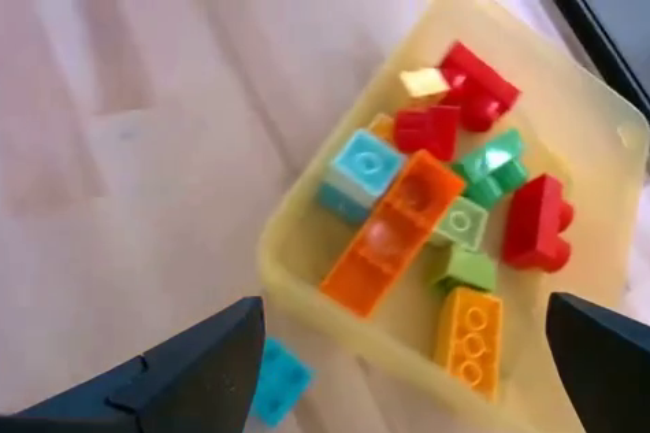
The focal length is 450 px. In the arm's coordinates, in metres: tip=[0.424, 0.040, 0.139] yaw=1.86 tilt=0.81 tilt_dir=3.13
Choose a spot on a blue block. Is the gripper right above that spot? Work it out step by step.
Blue block: pixel (277, 380)
Where the gripper would land: (312, 383)
Offset right in the image ≈ -0.021 m
Offset up in the image ≈ -0.001 m
Image right, in the arm's axes = (cos(yaw), sin(yaw)) = (cos(1.86), sin(1.86)) = (-0.285, 0.958)
Image up, in the arm's axes = (-sin(yaw), cos(yaw)) = (-0.958, -0.285)
Move = offset right × image right + offset up × image up = -0.021 × (-0.285, 0.958) + (-0.001) × (-0.958, -0.285) = (0.007, -0.020) m
Goal = tip + move = (0.424, 0.040) + (0.007, -0.020) = (0.431, 0.020) m
Distance to move = √(0.007² + (-0.020)²) = 0.021 m
Lined up (within 0.02 m)? 0.021 ≥ 0.02, so no
